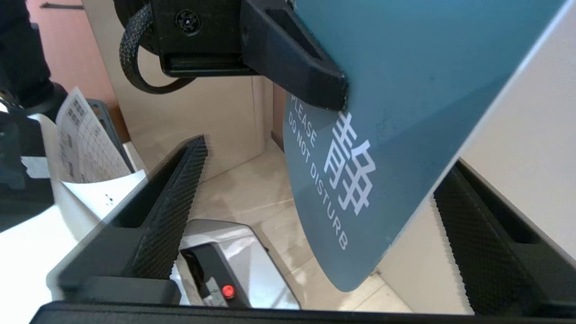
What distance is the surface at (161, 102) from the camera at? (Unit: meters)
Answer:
The depth is 0.762 meters.
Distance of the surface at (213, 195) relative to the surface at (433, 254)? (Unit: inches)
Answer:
Close to 25.7 inches.
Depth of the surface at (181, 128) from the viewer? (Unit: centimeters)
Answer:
85.2 centimeters from the camera.
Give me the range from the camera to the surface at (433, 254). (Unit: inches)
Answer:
The camera is 23.1 inches from the surface at (433, 254).
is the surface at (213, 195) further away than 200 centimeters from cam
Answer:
no
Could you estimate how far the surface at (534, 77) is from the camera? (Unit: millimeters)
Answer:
Close to 290 millimeters.
